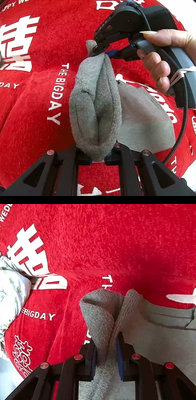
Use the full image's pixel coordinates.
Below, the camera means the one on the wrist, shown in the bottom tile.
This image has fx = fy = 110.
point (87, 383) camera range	96 millimetres
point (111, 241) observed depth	174 millimetres
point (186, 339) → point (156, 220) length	213 millimetres
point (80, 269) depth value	272 millimetres
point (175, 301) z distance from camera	211 millimetres
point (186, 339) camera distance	156 millimetres
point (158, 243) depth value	137 millimetres
